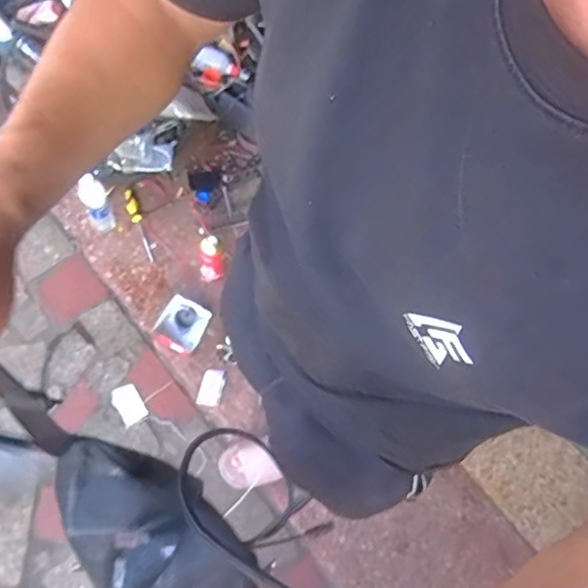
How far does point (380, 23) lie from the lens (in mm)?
226

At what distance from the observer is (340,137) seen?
26.5 cm

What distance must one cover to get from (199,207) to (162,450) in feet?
2.238

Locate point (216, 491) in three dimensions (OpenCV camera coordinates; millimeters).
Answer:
(-183, 464, 1284)

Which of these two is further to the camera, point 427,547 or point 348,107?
point 427,547

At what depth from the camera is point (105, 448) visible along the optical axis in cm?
58.5

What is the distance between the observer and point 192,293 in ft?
4.874

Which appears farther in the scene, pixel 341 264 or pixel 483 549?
pixel 483 549

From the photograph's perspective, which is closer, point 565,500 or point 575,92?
point 575,92

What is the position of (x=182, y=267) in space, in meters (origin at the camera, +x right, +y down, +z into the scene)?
(-0.312, -0.074, 1.521)

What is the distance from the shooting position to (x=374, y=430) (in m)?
0.463

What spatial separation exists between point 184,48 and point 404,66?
0.222 m

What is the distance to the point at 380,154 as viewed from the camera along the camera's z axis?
251 mm

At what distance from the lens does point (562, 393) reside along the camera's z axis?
0.745ft

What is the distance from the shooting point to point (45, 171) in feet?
1.039

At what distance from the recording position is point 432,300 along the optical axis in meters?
0.251

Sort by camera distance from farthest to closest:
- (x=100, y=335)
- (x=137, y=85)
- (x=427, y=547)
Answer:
(x=100, y=335)
(x=427, y=547)
(x=137, y=85)

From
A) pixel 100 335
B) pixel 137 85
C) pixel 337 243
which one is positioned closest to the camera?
pixel 337 243

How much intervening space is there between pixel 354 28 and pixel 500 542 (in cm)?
139.4

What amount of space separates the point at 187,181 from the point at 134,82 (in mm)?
1295

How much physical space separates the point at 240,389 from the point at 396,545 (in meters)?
0.524

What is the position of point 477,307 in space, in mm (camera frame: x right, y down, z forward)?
(78, 6, 233)

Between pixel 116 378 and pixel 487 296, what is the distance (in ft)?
4.273
